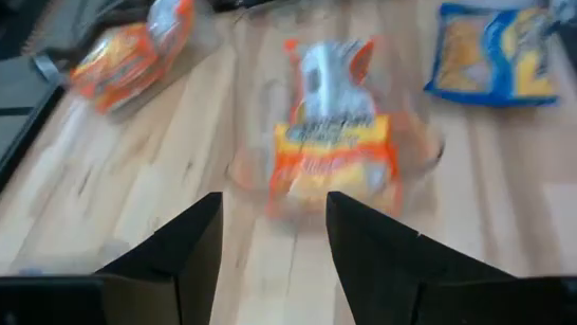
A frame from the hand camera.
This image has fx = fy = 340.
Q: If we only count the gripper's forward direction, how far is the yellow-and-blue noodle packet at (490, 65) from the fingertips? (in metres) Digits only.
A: 0.277
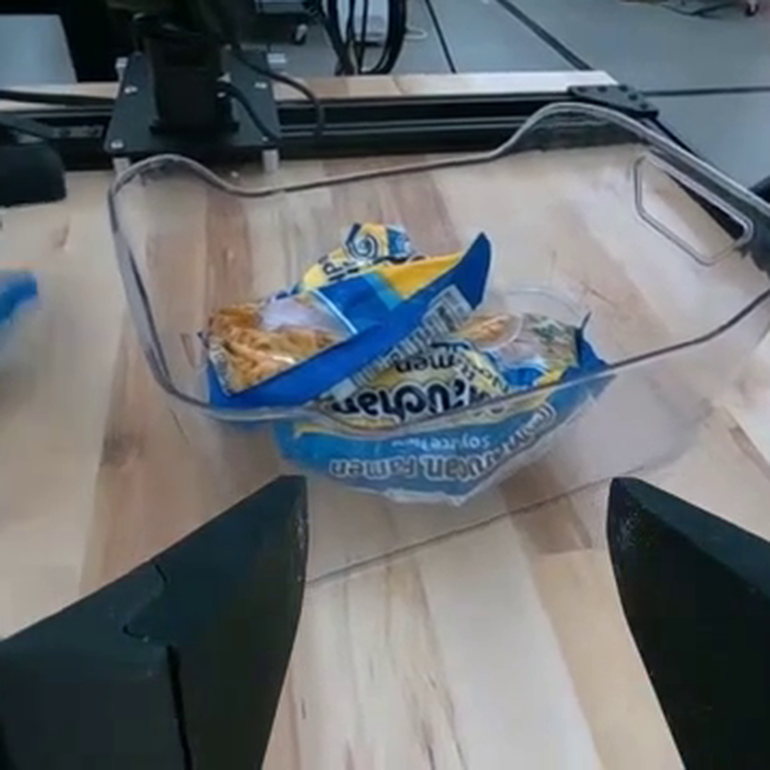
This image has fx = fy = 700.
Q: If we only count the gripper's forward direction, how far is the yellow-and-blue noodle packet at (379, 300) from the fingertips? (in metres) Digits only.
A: 0.168
